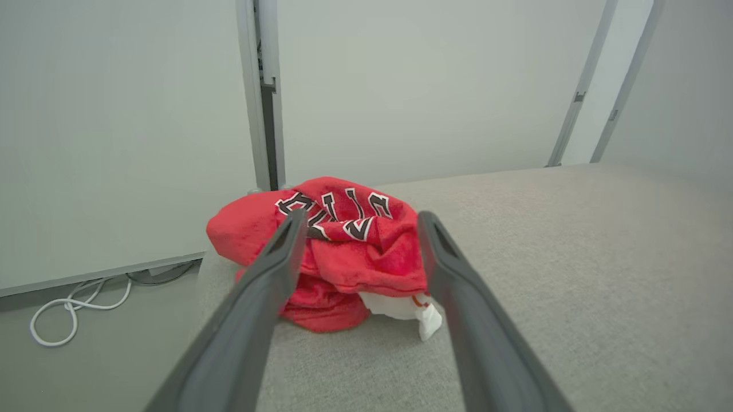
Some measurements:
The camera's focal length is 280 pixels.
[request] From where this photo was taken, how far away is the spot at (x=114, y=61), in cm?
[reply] approximately 48.2 centimetres
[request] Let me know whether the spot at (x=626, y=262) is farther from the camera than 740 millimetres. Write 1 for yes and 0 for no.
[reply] 0
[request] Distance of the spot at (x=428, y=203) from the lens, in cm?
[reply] approximately 41.5 centimetres
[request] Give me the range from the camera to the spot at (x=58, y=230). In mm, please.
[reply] approximately 565 millimetres
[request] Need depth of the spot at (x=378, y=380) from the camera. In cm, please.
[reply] approximately 19.3 centimetres
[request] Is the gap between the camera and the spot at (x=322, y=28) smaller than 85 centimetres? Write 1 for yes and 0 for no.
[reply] 1
